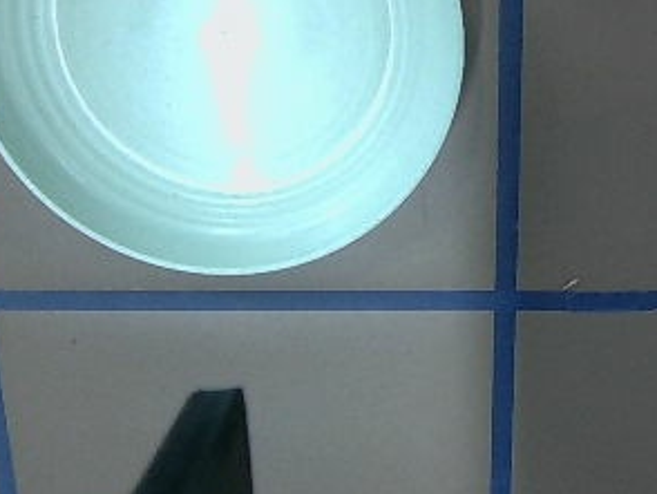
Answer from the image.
viewer distance to the pale mint-green plate located at (208,23):
431 millimeters
viewer distance to the spot at (383,141):
434 millimeters
viewer distance to the spot at (202,320):
496 millimeters
viewer distance to the spot at (463,264):
469 millimeters
viewer distance to the spot at (378,298):
481 millimeters
viewer distance to the spot at (197,407):
143 millimeters
